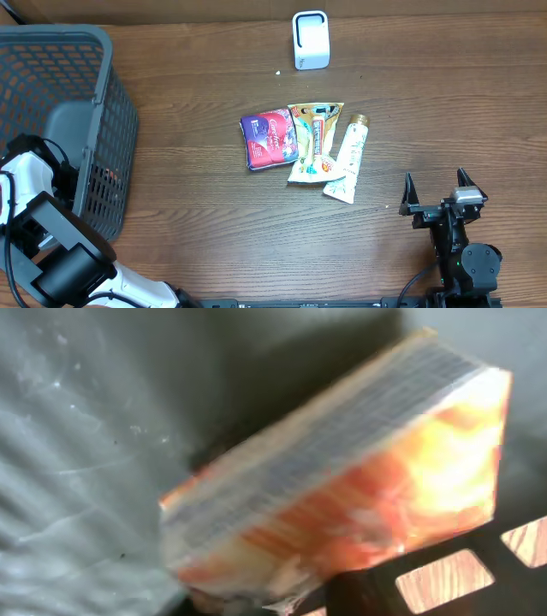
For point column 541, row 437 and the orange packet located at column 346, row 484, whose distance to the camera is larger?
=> Point column 541, row 437
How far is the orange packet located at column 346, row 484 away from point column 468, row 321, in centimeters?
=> 5.4 cm
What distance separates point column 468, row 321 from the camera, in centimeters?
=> 7.7 cm
